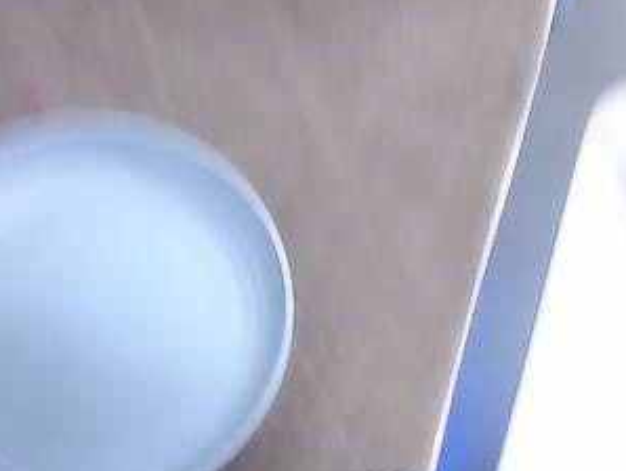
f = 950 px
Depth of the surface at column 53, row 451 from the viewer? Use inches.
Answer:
about 17.7 inches
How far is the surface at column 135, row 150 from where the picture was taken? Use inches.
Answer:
about 19.4 inches
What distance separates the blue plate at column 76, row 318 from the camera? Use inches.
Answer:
about 18.7 inches
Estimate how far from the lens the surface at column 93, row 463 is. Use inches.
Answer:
about 17.6 inches
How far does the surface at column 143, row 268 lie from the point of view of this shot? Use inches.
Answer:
about 19.1 inches
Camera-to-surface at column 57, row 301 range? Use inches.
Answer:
about 18.8 inches
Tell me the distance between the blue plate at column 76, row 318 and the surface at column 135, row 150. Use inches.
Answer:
about 3.5 inches
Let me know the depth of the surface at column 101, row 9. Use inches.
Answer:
about 21.5 inches
